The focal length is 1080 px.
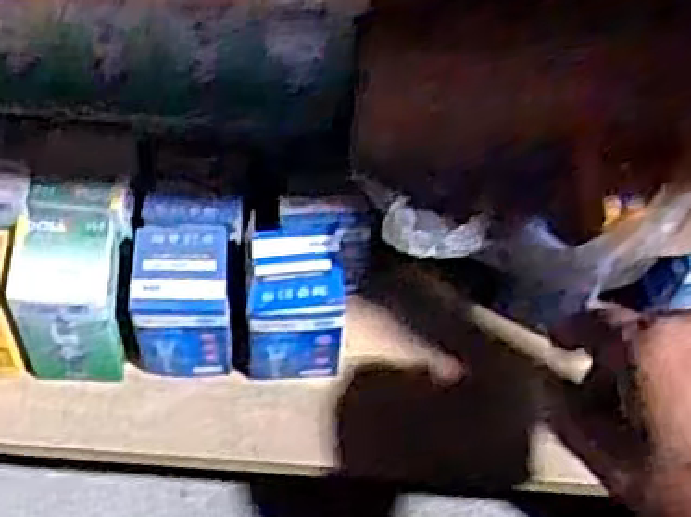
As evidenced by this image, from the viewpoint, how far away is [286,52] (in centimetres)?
51.8

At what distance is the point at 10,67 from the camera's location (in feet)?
1.714

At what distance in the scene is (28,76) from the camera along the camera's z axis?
528mm

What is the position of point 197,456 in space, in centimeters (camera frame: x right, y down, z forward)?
(-7.5, 10.0, 53.5)

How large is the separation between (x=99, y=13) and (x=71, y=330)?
149 mm

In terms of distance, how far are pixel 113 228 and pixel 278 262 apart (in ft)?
0.270

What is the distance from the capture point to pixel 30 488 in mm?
622

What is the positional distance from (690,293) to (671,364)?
0.184m

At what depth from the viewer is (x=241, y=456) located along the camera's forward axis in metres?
0.535

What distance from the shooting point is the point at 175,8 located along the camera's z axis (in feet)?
1.584

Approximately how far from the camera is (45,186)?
0.520 meters

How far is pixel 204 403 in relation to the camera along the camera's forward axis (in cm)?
54.7

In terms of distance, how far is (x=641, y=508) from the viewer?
14.45 inches

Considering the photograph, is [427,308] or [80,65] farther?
[427,308]

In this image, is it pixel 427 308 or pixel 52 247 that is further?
pixel 427 308

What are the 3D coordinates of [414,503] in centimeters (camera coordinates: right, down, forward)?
(4.0, 14.5, 63.8)

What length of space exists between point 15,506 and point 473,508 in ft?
0.886

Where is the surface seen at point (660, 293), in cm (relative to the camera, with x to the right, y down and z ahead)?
(15.4, 1.8, 55.2)

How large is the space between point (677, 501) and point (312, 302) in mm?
200
